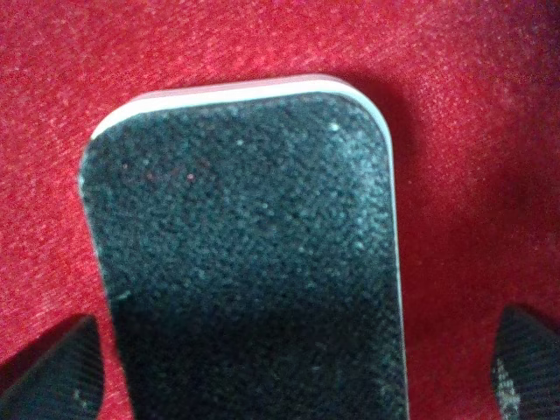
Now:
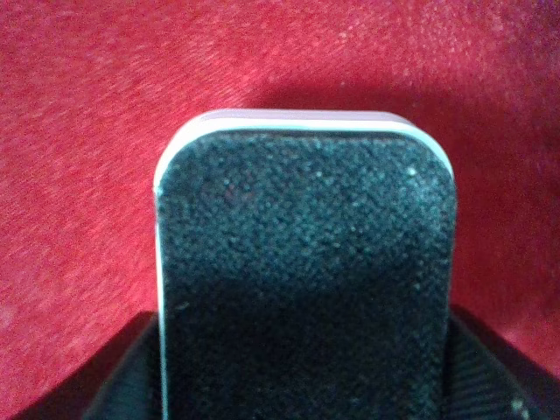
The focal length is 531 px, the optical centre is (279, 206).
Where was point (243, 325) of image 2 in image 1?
moved
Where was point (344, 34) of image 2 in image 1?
hidden
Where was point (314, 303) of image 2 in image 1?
moved
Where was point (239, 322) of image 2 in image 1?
moved
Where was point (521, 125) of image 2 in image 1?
[530, 209]
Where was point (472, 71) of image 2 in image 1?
[476, 148]
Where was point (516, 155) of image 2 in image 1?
[523, 241]
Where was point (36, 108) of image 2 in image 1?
out of view
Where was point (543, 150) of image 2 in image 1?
[553, 236]
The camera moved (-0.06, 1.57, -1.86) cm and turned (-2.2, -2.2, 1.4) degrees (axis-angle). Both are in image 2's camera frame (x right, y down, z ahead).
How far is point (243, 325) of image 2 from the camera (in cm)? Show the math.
In image 1: it moved, so can't triangulate
Depth by eye ≈ 10.0 cm
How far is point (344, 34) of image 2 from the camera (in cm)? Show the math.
In image 1: hidden, so can't triangulate
Depth by eye ≈ 13.3 cm
